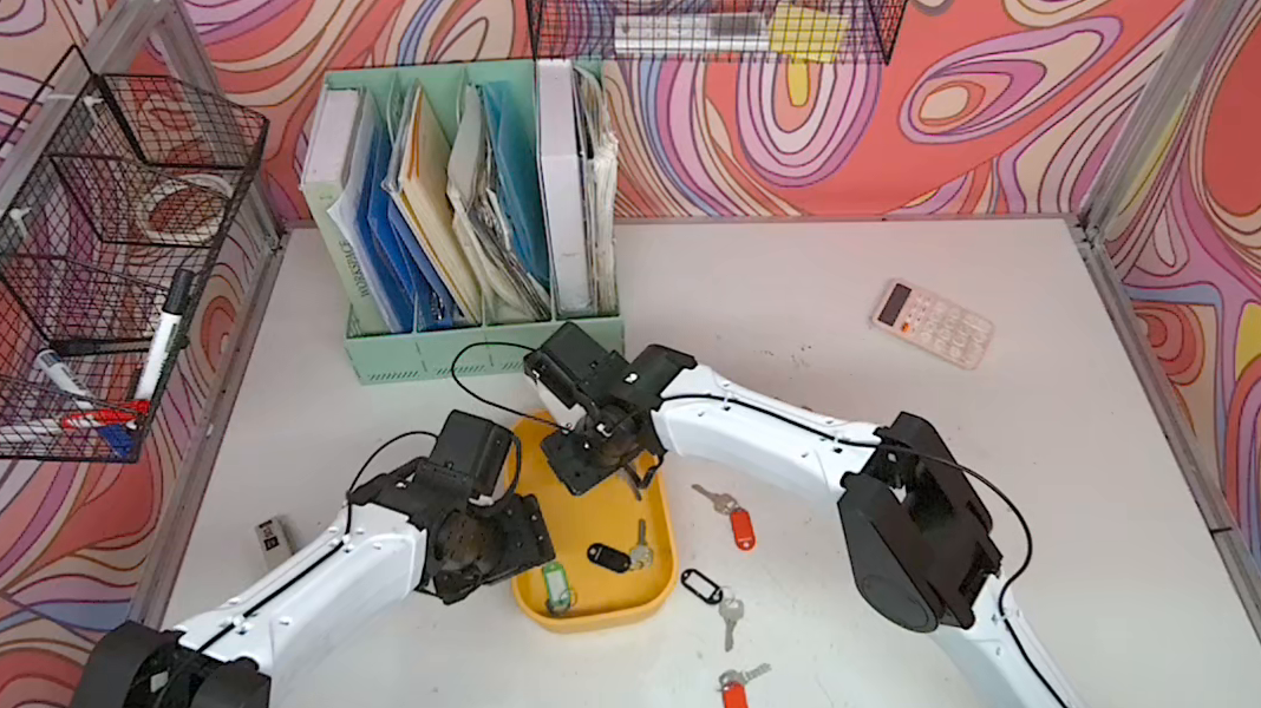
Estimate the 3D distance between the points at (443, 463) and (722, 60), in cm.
63.8
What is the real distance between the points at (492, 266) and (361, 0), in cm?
34.8
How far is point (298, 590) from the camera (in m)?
0.517
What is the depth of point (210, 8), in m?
1.005
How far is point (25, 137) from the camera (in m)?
0.774
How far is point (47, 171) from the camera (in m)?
0.762
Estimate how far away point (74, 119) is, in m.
0.794
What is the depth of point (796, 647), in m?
0.864
